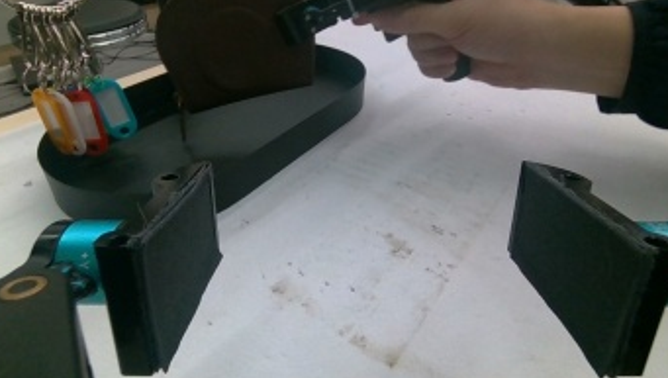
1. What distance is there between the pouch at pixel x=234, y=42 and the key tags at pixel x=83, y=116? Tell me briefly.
It comes to 115 mm.
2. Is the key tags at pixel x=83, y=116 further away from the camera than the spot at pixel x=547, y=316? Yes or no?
yes
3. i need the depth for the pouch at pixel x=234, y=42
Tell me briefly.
It's 294 mm away.
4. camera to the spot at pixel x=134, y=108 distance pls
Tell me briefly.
Maybe 358 mm.
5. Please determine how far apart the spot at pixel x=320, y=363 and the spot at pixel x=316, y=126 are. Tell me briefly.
That's roughly 191 mm.
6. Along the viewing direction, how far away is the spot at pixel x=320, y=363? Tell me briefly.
It's roughly 196 mm from the lens.
